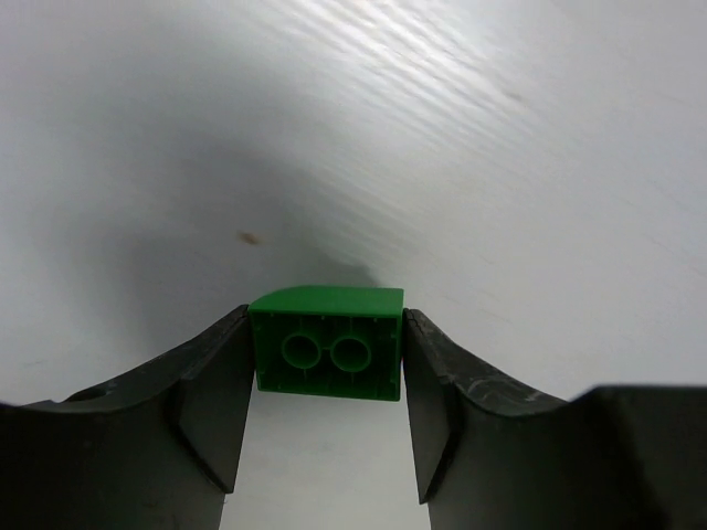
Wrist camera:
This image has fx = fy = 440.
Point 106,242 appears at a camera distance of 14.7 cm.
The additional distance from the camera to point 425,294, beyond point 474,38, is 3.6 cm.
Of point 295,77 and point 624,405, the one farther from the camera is point 295,77.
